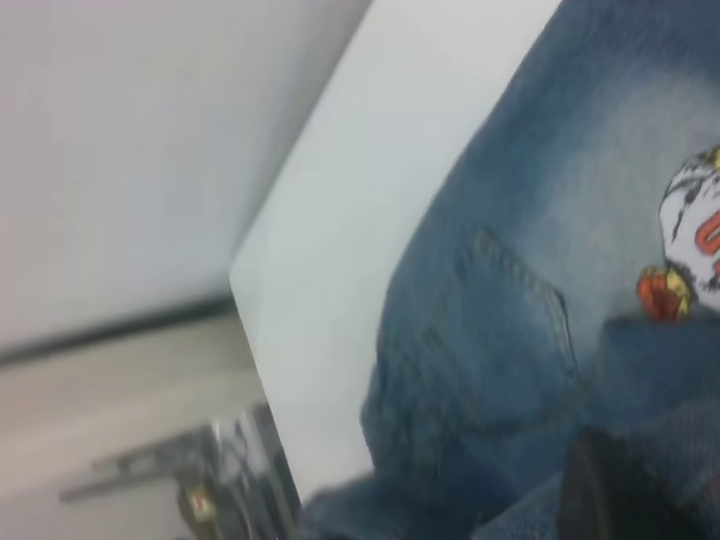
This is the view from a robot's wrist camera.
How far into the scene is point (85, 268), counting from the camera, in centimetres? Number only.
75.0

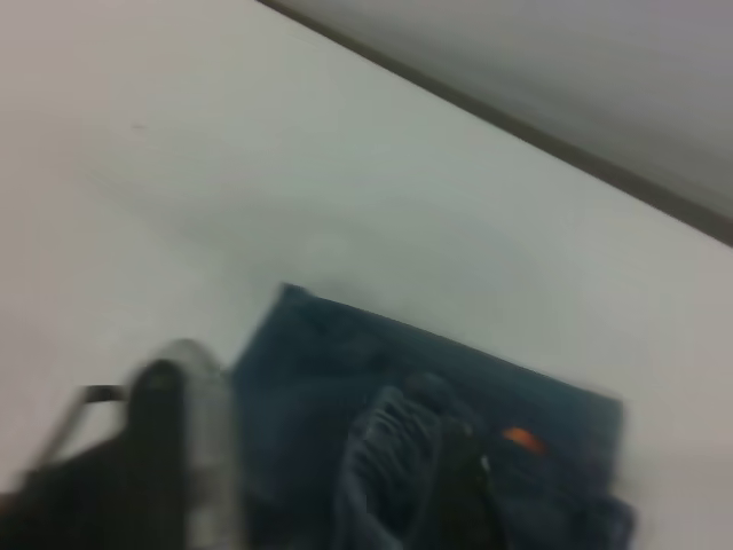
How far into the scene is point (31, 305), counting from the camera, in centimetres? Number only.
57.3

